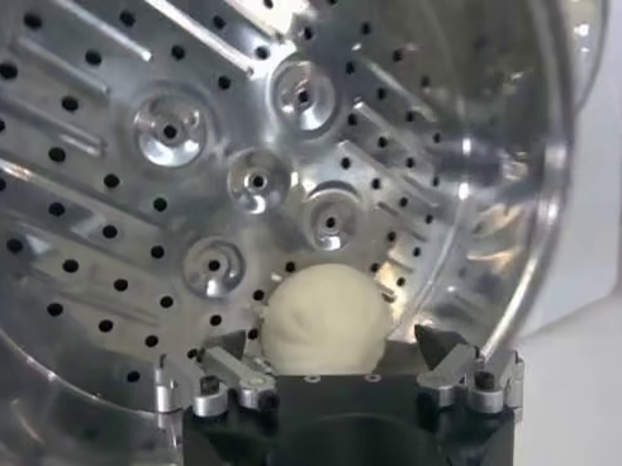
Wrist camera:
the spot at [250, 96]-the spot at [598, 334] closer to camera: the spot at [250, 96]
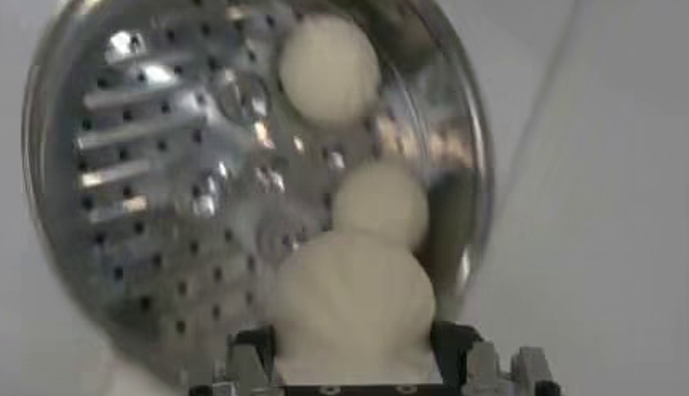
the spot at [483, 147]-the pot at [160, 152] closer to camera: the pot at [160, 152]
